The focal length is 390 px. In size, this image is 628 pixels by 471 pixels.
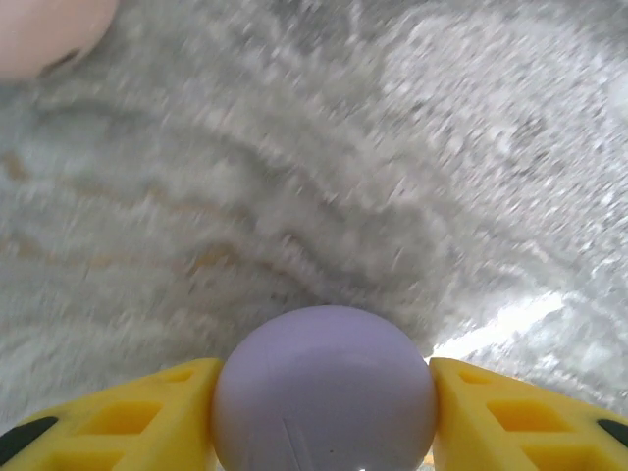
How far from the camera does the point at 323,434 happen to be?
0.071 meters

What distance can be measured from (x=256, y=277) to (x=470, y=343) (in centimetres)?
6.5

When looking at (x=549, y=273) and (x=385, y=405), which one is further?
(x=549, y=273)

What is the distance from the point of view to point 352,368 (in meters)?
0.072

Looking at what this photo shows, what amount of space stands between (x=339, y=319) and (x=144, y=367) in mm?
61

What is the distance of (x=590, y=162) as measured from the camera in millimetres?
104

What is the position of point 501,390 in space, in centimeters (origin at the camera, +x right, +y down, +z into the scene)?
(3.5, 2.9, 7.1)

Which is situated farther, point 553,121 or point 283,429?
point 553,121

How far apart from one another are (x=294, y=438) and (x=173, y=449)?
0.022 m

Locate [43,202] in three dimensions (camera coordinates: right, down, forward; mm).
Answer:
(-67, -8, 94)

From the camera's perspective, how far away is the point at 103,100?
0.299 ft

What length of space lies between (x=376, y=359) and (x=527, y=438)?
0.087 ft

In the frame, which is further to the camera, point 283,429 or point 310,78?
point 310,78

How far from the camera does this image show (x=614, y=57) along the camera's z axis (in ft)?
0.325

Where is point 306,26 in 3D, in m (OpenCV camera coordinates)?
(-0.001, -0.050, 0.092)

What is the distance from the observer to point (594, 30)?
0.097m

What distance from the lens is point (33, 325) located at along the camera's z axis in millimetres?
100

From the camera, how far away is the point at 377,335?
77 millimetres

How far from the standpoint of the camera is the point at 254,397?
0.072 metres

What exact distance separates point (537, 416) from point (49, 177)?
0.381ft

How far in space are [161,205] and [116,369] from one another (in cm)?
4.7
